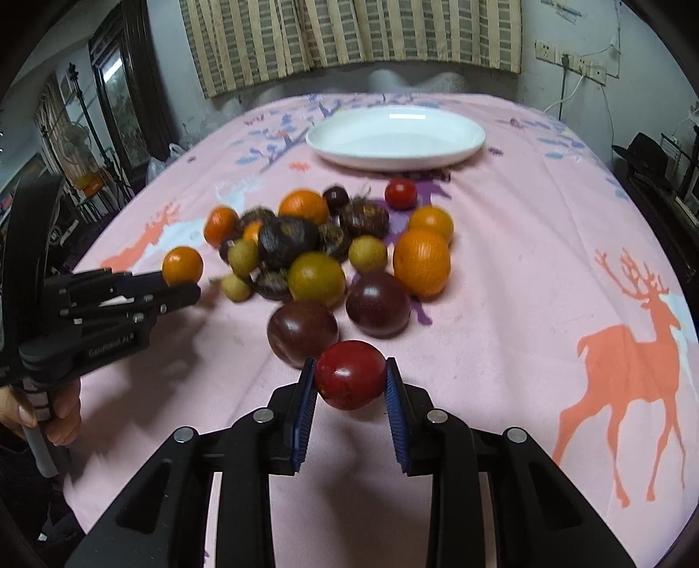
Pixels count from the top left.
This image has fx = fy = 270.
Prompt: I need the depth offset of the point at (516, 314) relative to the point at (286, 503), please.
A. 0.048 metres
B. 0.079 metres
Response: A

Prompt: Next, the distance between the point at (169, 139) and the point at (493, 92).
A. 0.398 metres
B. 0.822 metres
C. 1.695 metres
Response: C

Prompt: What's the range from the camera to the point at (493, 92)?
A. 1.287 metres
B. 0.726 metres
C. 0.409 metres
Response: B

Prompt: Find the depth of the point at (169, 139).
A. 1.114 metres
B. 0.573 metres
C. 0.152 metres
D. 0.295 metres
Response: A

